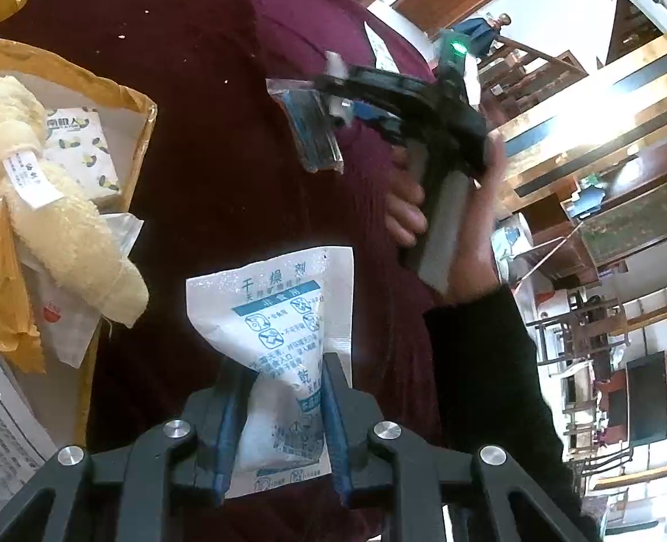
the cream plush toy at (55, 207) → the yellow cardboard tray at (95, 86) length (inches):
4.9
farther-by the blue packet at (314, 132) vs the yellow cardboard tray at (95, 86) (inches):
5.9
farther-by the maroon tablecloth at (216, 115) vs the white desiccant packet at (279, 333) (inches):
5.9
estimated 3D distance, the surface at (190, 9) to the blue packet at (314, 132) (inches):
8.1
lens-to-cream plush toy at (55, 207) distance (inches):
3.7
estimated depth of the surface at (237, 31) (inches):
12.5
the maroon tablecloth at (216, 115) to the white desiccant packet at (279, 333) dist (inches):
8.9
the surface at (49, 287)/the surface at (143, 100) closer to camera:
surface at (49, 287)
